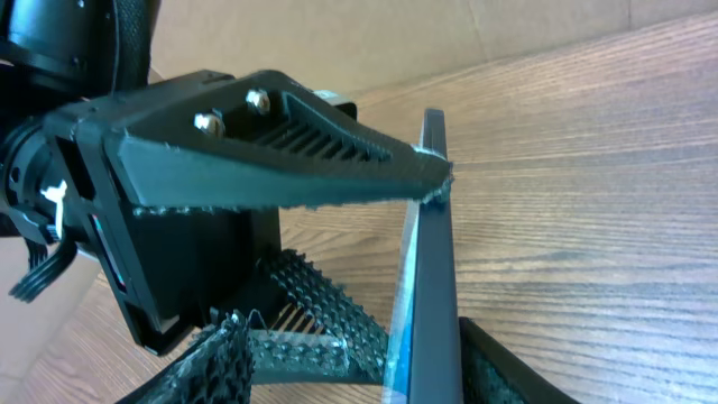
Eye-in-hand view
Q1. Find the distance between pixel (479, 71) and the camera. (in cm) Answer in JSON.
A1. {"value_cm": 46.2}

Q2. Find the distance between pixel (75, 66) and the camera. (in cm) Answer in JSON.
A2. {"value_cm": 14.3}

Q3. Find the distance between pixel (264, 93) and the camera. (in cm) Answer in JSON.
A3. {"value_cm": 11.0}

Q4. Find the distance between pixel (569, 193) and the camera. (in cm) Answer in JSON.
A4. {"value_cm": 30.6}

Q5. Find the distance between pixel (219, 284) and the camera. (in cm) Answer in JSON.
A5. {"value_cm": 14.9}

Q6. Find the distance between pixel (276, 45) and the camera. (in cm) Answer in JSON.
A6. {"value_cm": 57.6}

